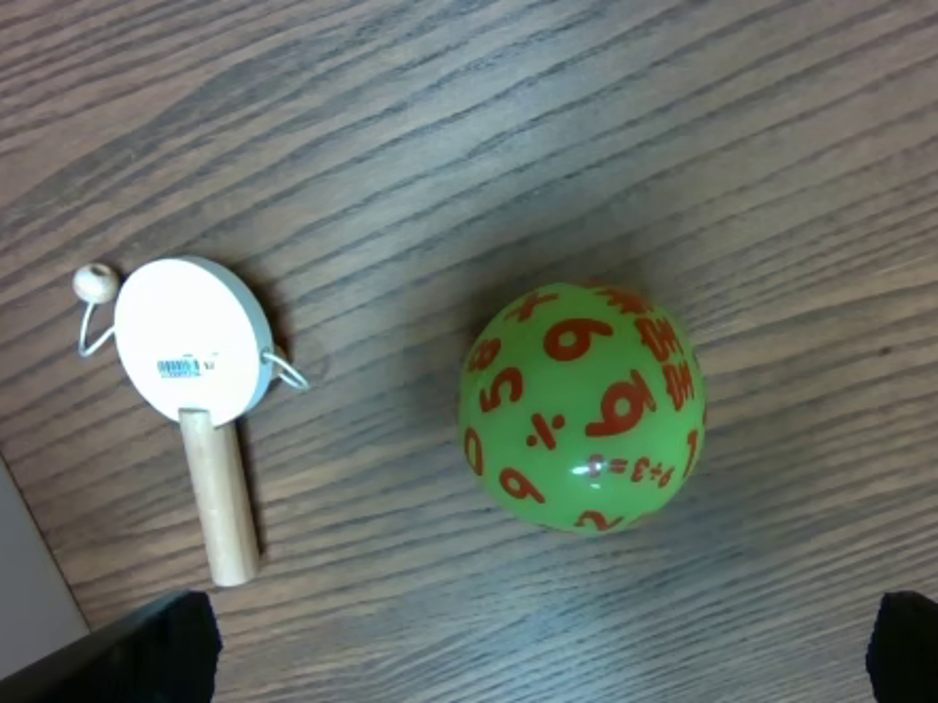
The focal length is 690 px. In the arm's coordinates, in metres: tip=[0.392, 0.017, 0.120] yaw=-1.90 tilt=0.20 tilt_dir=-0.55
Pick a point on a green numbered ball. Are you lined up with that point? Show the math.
Green numbered ball: pixel (584, 383)
Spot straight below the gripper: (521, 467)
Gap right in the image ≈ 0.014 m
Gap up in the image ≈ 0.020 m
Image right, in the arm's axes = (cos(yaw), sin(yaw)) = (cos(-1.90), sin(-1.90)) = (-0.323, -0.946)
Image up, in the arm's axes = (-sin(yaw), cos(yaw)) = (0.946, -0.323)
Move = gap right × image right + gap up × image up = 0.014 × (-0.323, -0.946) + 0.020 × (0.946, -0.323) = (0.014, -0.020) m
New position = tip + move = (0.392, 0.017) + (0.014, -0.020) = (0.406, -0.003) m
Length of the move = √(0.014² + (-0.020)²) = 0.024 m
Lined up (within 0.02 m)? 0.024 ≥ 0.02, so no
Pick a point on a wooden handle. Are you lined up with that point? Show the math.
Wooden handle: pixel (211, 442)
Spot straight below the gripper: (521, 467)
Gap right in the image ≈ -0.092 m
Gap up in the image ≈ -0.010 m (as if seen from straight overhead; perspective puts the point's pixel above the landing spot)
Image right, in the arm's axes = (cos(yaw), sin(yaw)) = (cos(-1.90), sin(-1.90)) = (-0.323, -0.946)
Image up, in the arm's axes = (-sin(yaw), cos(yaw)) = (0.946, -0.323)
Move = gap right × image right + gap up × image up = -0.092 × (-0.323, -0.946) + (-0.010) × (0.946, -0.323) = (0.020, 0.090) m
New position = tip + move = (0.392, 0.017) + (0.020, 0.090) = (0.412, 0.107) m
Length of the move = √(0.020² + 0.090²) = 0.092 m
Lined up (within 0.02 m)? 0.092 ≥ 0.02, so no
